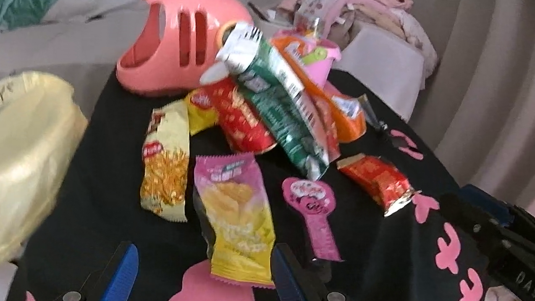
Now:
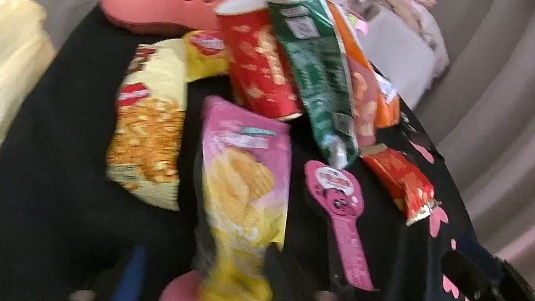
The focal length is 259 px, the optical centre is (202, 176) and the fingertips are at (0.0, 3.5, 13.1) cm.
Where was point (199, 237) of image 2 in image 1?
[206, 238]
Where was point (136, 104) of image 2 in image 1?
[155, 156]
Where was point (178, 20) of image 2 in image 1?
[179, 83]
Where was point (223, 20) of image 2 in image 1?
[205, 88]
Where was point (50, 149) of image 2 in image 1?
[98, 192]
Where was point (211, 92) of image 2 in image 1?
[207, 141]
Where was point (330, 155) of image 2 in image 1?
[307, 171]
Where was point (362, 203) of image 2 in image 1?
[334, 203]
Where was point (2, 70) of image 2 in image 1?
[51, 137]
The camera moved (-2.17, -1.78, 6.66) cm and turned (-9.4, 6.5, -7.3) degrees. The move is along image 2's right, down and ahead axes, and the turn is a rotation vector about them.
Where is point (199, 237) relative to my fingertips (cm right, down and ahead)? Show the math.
In image 1: (206, 238)
Lens distortion: small
Without the rotation = (206, 238) rotated by (9.4, -6.5, 7.3) degrees = (172, 193)
Disparity in y = 193 - 237 = -44 px
Pixels from centre = 193 - 176 = 17 px
Depth = (focal length · move down - pixels from centre · move ahead) / disparity = (259 · (-1.78) - 17 · 6.66) / (-44) = (-461.02 - 113.22) / (-44) = -574.24 / (-44) = 13.1 cm
Right of the camera = (x - centre x) · depth / focal length = (199 - 202) · 13.1 / 259 = -0.2 cm
Down from the camera = (y - centre y) · depth / focal length = (237 - 176) · 13.1 / 259 = 3.1 cm
From the fingertips = (right, down, depth) - fingertips = (-0.2, 3.1, 13.1) - (0.0, 3.5, 13.1) = (-0.2, -0.4, 0.0) cm
If I closed now, would that point be between the fingertips? yes
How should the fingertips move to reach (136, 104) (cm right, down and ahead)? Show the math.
In image 1: (155, 156)
Lens distortion: small
Without the rotation = (155, 156) rotated by (9.4, -6.5, 7.3) degrees = (128, 103)
Disparity in x = 128 - 136 = -8 px, too small to triangulate
Depth by eye ≈ 14.3 cm
Right of the camera ≈ -3.8 cm
Down from the camera ≈ -4.2 cm
From the fingertips = (right, down, depth) - fingertips = (-3.8, -4.2, 14.3) - (0.0, 3.5, 13.1) = (-3.8, -7.7, 1.2) cm
If I closed now, would that point be between the fingertips? no
